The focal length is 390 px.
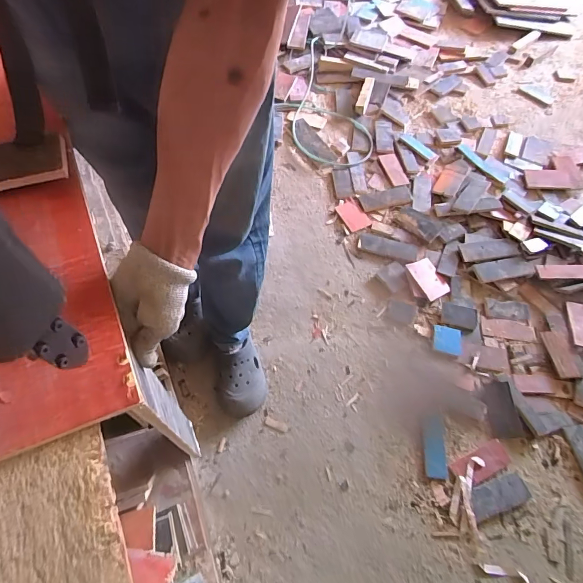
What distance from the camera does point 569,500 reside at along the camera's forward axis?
3.066ft

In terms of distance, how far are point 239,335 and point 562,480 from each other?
84.0 centimetres

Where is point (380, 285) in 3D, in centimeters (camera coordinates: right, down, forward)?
(27.4, -1.9, 123.0)

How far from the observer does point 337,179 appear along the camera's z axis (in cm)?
144.1

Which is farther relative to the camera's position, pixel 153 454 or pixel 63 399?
pixel 153 454

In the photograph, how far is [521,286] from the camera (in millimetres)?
1233

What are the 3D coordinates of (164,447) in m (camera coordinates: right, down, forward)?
(-0.262, 0.320, 0.815)

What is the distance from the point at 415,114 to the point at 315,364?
121.7cm

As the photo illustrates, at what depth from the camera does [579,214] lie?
1.390m

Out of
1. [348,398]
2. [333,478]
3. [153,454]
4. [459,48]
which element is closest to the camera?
[153,454]

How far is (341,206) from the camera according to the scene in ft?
4.514

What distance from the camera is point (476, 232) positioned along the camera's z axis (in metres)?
1.332

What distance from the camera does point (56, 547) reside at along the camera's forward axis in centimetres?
31.2

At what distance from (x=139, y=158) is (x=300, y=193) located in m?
0.859

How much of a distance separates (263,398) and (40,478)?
67.4 cm

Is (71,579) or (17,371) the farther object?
(17,371)

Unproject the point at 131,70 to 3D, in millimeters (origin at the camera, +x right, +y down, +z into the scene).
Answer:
(-197, -272, 475)

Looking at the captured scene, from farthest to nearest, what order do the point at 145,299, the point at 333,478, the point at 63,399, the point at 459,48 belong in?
the point at 459,48 → the point at 333,478 → the point at 145,299 → the point at 63,399

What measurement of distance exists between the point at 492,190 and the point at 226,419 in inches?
46.26

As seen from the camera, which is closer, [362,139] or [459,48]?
[362,139]

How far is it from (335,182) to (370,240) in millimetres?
288

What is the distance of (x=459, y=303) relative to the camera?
1203 millimetres

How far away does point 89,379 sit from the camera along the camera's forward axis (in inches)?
14.49
